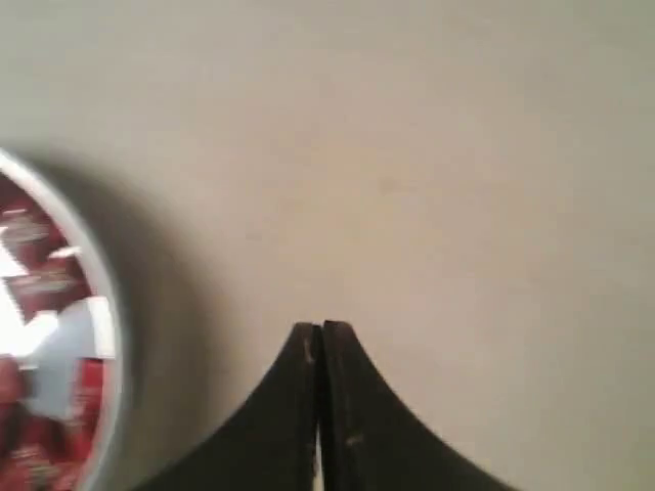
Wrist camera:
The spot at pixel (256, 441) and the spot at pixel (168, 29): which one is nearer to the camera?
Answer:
spot at pixel (256, 441)
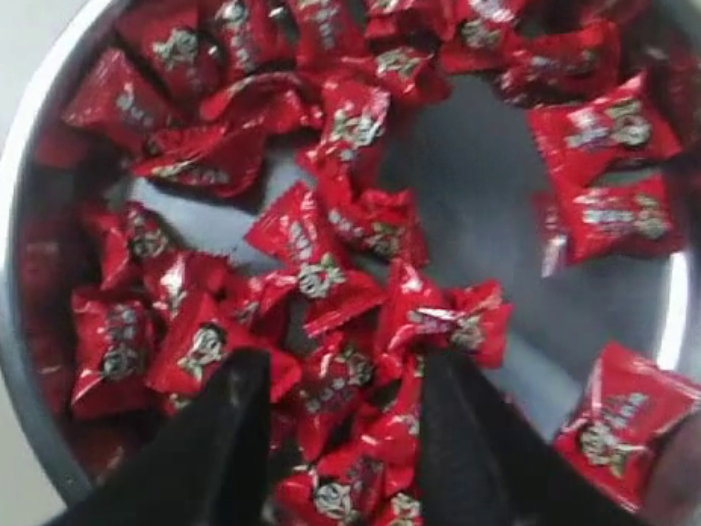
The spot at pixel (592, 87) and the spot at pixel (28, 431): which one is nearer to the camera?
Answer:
spot at pixel (28, 431)
